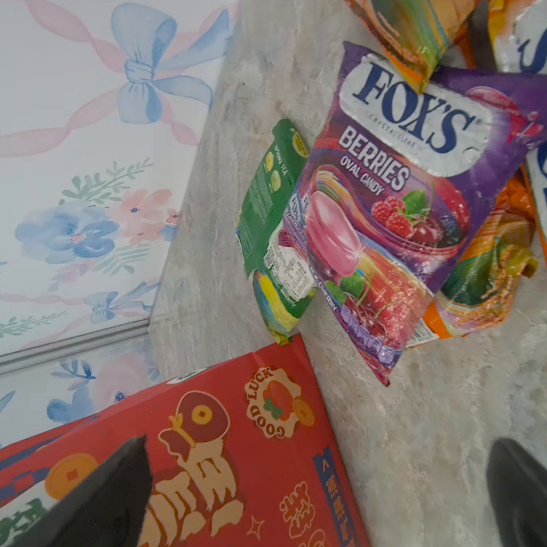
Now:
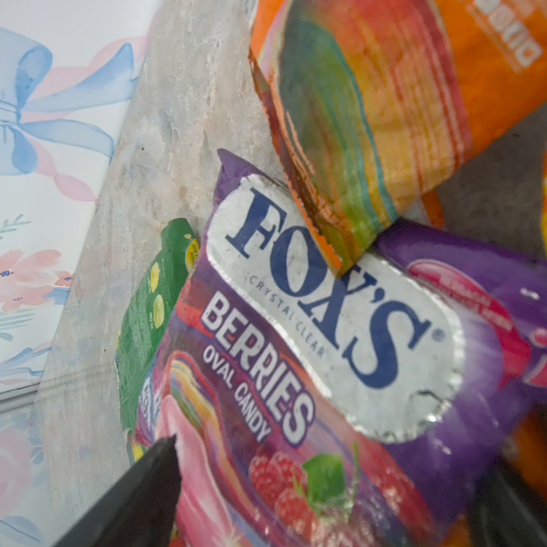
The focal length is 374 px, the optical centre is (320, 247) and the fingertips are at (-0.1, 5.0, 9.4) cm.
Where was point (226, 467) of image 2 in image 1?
[357, 213]
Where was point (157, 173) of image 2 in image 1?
[257, 98]
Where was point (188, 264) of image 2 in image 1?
[296, 146]
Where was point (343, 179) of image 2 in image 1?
[416, 31]
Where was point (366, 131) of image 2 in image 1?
out of view
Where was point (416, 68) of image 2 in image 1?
out of view
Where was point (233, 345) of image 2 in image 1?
[359, 154]
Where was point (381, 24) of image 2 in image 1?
out of view
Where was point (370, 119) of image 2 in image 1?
out of view
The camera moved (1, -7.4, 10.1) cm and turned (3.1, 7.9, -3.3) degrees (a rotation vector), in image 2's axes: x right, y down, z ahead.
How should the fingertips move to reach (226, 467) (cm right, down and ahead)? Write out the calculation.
In image 1: (357, 213)
Lens distortion: small, but non-square pixels can throw off triangulation
Depth by eye ≈ 10.4 cm
Right of the camera ≈ -2.6 cm
Down from the camera ≈ 5.7 cm
Offset = (right, down, depth) − fingertips = (-2.6, 5.7, 10.4) − (-0.1, 5.0, 9.4) = (-2.5, 0.7, 1.0) cm
Between the fingers? maybe
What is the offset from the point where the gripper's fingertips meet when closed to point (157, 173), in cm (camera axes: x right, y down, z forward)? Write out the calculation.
In image 1: (257, 98)
Lens distortion: small, but non-square pixels can throw off triangulation
Depth by eye ≈ 26.5 cm
Right of the camera ≈ -11.5 cm
Down from the camera ≈ -4.9 cm
Offset = (right, down, depth) − fingertips = (-11.5, -4.9, 26.5) − (-0.1, 5.0, 9.4) = (-11.4, -9.9, 17.1) cm
Between the fingers? no
